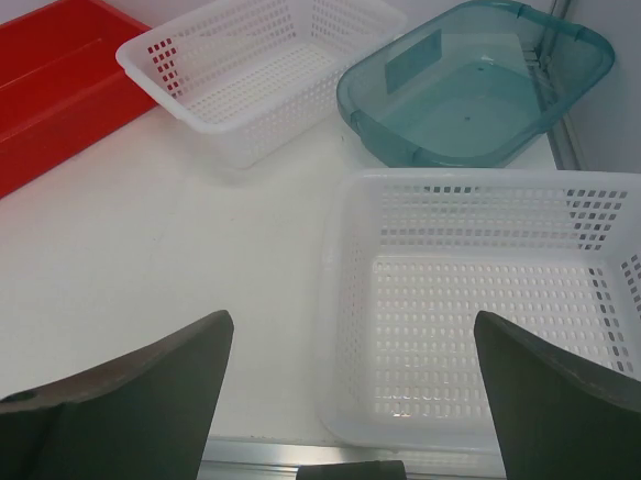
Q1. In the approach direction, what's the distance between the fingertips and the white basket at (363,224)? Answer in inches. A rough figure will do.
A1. 10

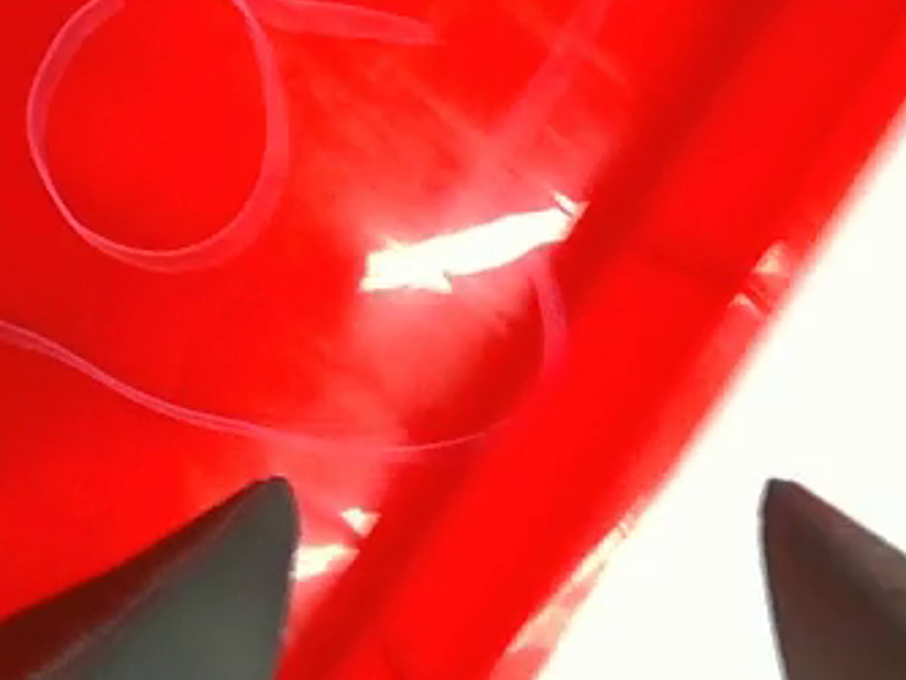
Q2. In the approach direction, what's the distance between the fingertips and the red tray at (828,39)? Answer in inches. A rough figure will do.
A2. 7

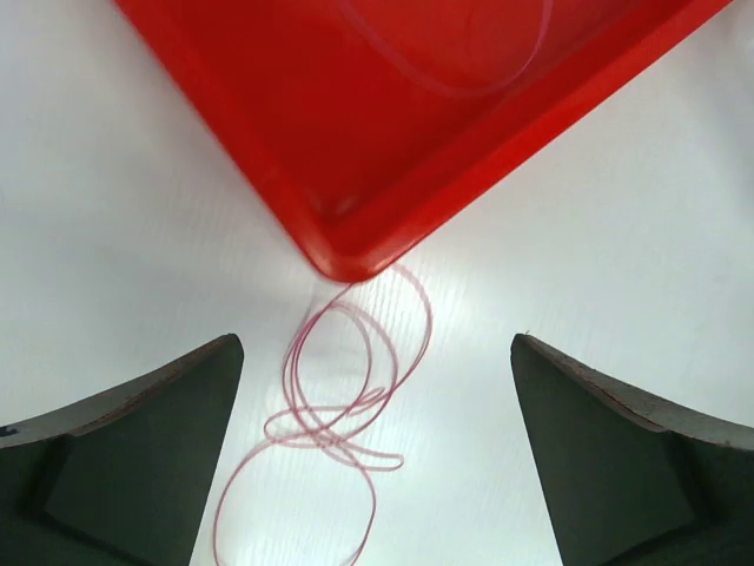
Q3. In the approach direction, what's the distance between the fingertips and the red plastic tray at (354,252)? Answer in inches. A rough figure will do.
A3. 2

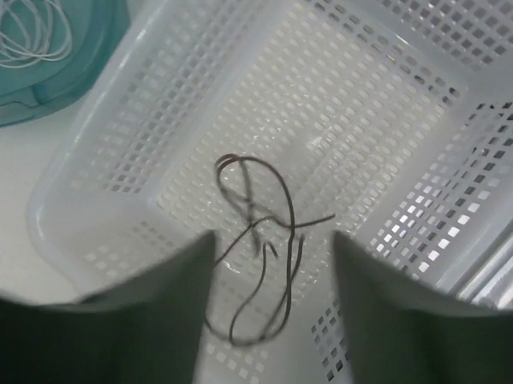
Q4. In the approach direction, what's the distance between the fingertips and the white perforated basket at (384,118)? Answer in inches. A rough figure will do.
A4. 7

